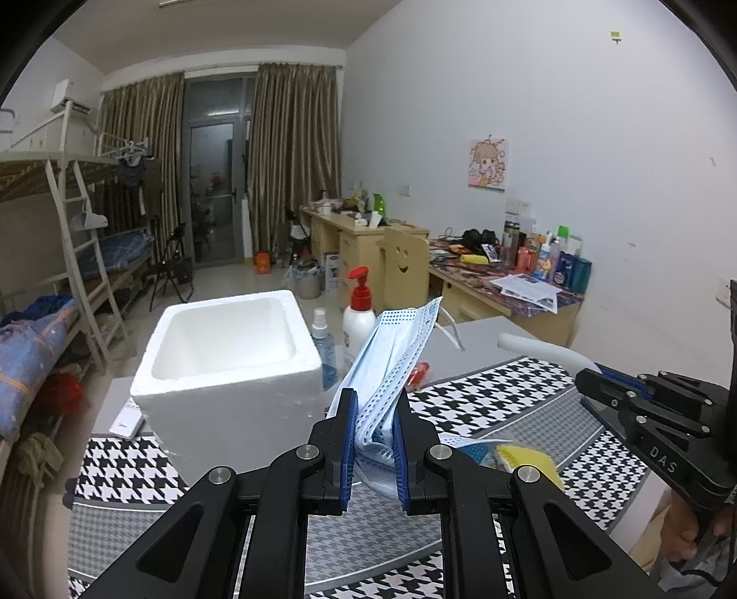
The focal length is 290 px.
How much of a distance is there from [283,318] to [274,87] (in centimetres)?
385.5

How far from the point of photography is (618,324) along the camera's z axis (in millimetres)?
865

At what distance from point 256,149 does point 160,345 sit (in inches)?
143.08

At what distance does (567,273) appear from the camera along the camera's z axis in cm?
103.4

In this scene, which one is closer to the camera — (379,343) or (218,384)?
(379,343)

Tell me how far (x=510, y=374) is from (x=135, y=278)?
3420 millimetres

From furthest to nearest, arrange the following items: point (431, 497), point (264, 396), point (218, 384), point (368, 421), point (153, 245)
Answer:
point (153, 245)
point (264, 396)
point (218, 384)
point (368, 421)
point (431, 497)

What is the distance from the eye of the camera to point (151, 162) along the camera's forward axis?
7.634ft

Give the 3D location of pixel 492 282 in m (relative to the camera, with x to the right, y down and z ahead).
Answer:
(0.453, -0.066, 0.994)

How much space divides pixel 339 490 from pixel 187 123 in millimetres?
4194

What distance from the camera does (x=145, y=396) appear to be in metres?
0.171

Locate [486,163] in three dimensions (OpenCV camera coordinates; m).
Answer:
(0.671, -0.796, 1.435)

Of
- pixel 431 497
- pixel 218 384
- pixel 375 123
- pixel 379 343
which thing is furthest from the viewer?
pixel 375 123

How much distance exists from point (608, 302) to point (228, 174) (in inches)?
157.34

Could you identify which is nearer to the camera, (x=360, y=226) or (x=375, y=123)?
(x=360, y=226)

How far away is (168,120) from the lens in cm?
239.1

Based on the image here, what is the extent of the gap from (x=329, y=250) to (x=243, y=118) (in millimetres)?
2300

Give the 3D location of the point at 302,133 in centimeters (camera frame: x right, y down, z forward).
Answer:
(-84.5, -216.5, 323.5)

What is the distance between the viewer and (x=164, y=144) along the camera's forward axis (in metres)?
2.479

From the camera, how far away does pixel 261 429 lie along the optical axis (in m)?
0.228

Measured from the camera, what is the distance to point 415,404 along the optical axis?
1.353ft

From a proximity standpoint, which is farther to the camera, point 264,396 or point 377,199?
point 377,199

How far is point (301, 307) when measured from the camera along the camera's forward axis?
247.6 centimetres
